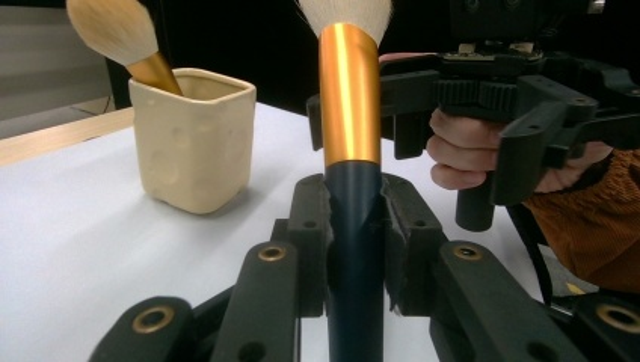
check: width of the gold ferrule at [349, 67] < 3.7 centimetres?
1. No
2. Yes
2

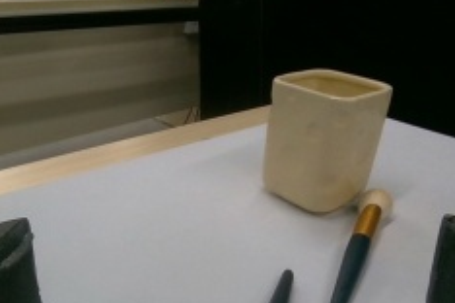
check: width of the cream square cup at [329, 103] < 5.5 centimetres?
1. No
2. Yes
1

